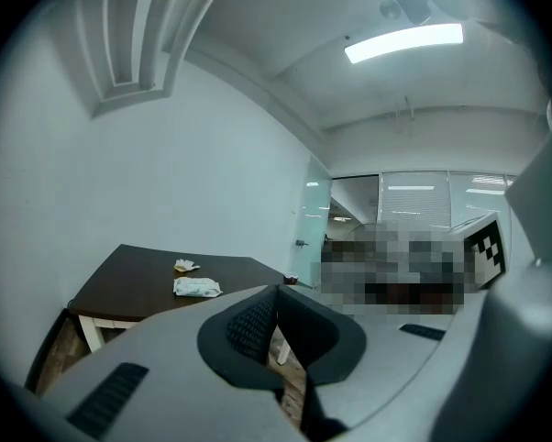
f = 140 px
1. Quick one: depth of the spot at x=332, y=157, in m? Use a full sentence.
The spot at x=332, y=157 is at a depth of 3.028 m.
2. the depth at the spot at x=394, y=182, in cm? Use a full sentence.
From the lens, the spot at x=394, y=182 is about 211.9 cm away.
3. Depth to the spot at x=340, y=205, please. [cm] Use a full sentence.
The spot at x=340, y=205 has a depth from the camera of 341.8 cm.
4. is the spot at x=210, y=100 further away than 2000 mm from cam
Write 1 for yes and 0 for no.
0
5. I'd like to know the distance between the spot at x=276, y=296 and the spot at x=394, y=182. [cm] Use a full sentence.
The spot at x=276, y=296 and the spot at x=394, y=182 sit about 313.6 cm from each other.
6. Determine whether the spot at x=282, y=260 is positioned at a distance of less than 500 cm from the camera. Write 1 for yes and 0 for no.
1
